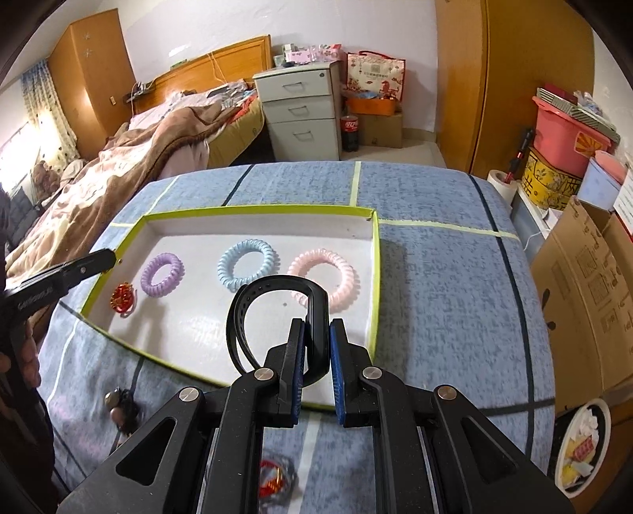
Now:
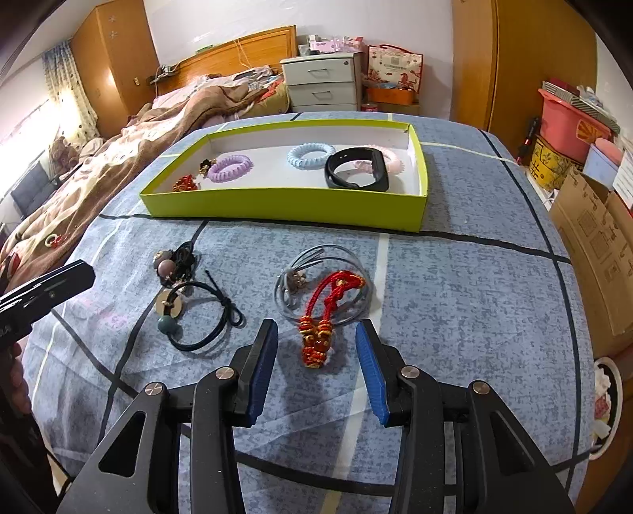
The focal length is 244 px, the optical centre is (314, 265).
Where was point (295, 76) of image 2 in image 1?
[269, 91]
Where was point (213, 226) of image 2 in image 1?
[148, 369]
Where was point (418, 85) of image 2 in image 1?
[400, 93]
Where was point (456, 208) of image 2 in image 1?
[420, 361]
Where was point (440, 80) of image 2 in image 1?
[424, 86]
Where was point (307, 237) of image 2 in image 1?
hidden
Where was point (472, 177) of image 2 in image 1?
[455, 288]
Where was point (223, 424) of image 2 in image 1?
on the gripper
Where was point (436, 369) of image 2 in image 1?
out of view
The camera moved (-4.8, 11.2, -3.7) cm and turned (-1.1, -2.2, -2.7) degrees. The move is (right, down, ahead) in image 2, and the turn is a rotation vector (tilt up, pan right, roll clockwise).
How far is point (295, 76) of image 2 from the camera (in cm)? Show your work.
Same point in image 1: (269, 91)
Lens distortion: too large to triangulate
Estimated depth ≈ 102.9 cm
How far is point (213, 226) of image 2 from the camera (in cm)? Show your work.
Same point in image 1: (148, 369)
Lens distortion: too large to triangulate
Estimated depth ≈ 20.0 cm
